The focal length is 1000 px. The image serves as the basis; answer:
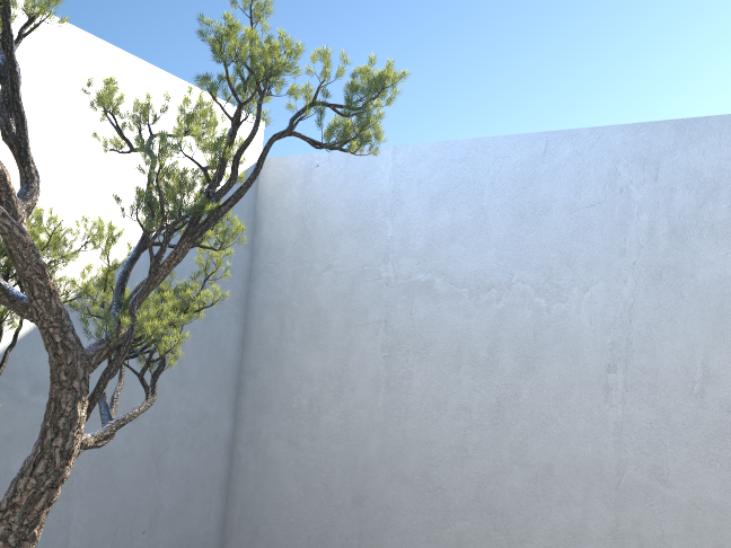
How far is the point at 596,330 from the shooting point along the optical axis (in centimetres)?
517

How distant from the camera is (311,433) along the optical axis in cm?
602

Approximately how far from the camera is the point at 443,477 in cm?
548

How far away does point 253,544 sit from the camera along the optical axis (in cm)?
610

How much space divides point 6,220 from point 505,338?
316cm

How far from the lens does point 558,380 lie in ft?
17.1

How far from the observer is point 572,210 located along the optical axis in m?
5.37

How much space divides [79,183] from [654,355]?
311cm

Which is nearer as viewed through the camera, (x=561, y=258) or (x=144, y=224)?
(x=144, y=224)

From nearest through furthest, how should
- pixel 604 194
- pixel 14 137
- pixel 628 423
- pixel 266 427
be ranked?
pixel 14 137, pixel 628 423, pixel 604 194, pixel 266 427

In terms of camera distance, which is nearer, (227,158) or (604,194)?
(227,158)

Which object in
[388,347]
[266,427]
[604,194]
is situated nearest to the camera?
[604,194]

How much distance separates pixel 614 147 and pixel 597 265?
624mm

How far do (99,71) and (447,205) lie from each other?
6.69 ft

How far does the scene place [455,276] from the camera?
224 inches

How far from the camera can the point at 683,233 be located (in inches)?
198

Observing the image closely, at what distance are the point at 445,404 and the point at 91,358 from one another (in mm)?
2790

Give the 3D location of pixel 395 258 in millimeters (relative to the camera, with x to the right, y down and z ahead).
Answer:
(176, -87, 5923)

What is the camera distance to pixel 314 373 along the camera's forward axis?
609cm

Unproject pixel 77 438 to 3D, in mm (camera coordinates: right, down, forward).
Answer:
(-888, 503, 3028)

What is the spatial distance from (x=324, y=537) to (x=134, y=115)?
3.02 m

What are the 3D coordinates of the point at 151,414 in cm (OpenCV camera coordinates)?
(-125, 81, 575)

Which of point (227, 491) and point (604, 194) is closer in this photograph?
point (604, 194)
